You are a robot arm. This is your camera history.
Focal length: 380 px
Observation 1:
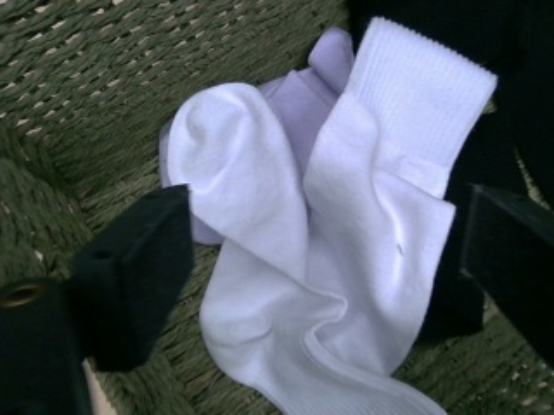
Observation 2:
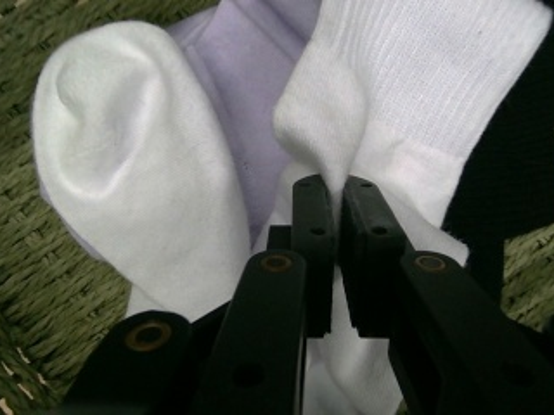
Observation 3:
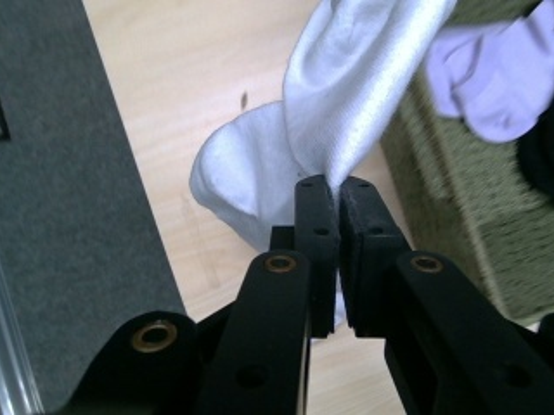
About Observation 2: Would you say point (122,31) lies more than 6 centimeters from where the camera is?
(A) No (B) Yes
B
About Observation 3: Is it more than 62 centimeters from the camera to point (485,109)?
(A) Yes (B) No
B
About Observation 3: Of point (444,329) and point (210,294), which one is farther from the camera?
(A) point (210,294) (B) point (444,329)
A
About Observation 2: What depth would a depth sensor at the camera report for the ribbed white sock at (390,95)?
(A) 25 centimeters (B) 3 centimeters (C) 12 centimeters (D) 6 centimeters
C
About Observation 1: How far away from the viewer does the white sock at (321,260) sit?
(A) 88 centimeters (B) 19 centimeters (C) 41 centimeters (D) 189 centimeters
B
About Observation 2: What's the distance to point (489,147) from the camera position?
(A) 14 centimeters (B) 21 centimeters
A
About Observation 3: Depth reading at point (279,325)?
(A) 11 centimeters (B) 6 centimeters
B
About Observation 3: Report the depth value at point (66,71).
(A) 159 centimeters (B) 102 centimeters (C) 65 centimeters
B
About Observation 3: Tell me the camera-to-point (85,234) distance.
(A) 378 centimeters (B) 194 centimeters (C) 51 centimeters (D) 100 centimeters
D
